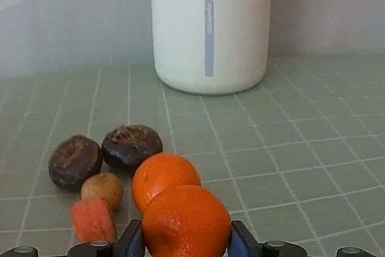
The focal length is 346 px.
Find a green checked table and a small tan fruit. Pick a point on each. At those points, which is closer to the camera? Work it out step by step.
Green checked table: at (349, 187), depth ≈ 23.3 cm
Small tan fruit: at (102, 190), depth ≈ 20.4 cm
Comparison: 20.4 < 23.3
Answer: small tan fruit
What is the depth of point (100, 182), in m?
0.208
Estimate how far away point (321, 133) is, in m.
0.293
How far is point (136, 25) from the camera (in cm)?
43.5
